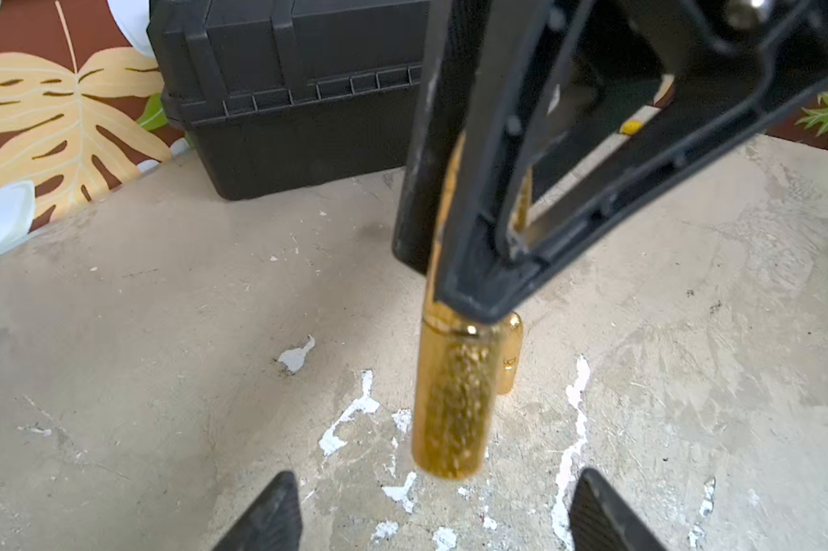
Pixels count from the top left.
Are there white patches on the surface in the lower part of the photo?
Yes, there are white patches on the surface.
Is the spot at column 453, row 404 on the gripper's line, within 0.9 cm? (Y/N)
N
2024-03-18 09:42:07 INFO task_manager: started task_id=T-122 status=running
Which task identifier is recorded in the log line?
T-122
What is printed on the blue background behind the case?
The background is reddish-brown, with leaf shapes printed on it.
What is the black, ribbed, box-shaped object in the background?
A hard plastic case
